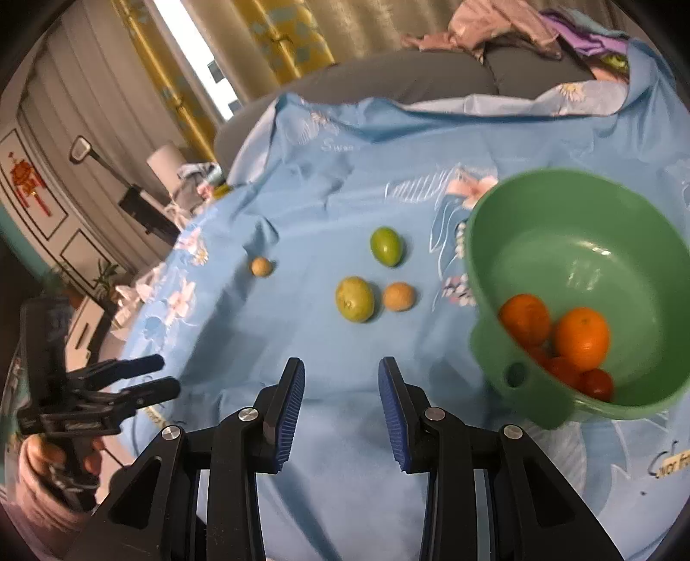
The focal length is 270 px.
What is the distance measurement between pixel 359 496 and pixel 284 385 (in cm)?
11.7

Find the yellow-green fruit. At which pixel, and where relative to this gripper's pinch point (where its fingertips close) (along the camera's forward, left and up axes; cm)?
[355,299], offset (9.7, -0.9, 3.4)

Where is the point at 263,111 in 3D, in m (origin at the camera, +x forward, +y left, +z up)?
(0.552, 0.210, 0.481)

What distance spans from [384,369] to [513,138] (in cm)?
48.3

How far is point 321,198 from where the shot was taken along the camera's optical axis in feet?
1.18

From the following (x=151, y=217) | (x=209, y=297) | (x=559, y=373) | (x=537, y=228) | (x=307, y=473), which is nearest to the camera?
(x=559, y=373)

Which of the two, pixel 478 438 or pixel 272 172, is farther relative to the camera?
pixel 272 172

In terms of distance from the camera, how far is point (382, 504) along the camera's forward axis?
0.13 m

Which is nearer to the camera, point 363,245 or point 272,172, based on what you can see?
point 363,245

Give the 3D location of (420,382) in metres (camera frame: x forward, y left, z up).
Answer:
(0.177, -0.054, -0.061)

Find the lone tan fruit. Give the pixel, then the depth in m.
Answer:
[262, 266], 0.335 m

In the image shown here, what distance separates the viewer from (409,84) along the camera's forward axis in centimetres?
42.5

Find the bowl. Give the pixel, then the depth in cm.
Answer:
[539, 207], 18.1 cm

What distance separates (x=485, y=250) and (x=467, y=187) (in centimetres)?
13.2

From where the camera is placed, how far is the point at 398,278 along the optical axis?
0.846 ft

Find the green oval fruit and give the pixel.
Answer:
[386,246]

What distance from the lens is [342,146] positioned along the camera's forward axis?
0.54 metres

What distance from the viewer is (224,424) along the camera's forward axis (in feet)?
0.23

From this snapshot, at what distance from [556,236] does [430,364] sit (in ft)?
0.57

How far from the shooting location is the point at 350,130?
50.7cm

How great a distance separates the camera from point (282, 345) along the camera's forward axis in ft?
0.85
